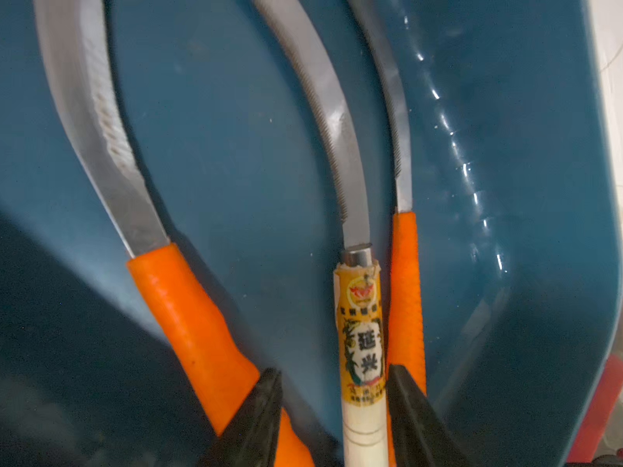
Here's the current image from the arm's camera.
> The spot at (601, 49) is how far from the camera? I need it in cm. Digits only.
22
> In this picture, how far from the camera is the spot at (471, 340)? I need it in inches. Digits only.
7
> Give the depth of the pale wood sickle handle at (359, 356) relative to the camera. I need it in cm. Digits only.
12
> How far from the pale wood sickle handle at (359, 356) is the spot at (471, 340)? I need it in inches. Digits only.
4
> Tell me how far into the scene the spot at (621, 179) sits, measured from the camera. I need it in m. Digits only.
0.28
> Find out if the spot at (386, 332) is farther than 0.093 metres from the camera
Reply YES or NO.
YES
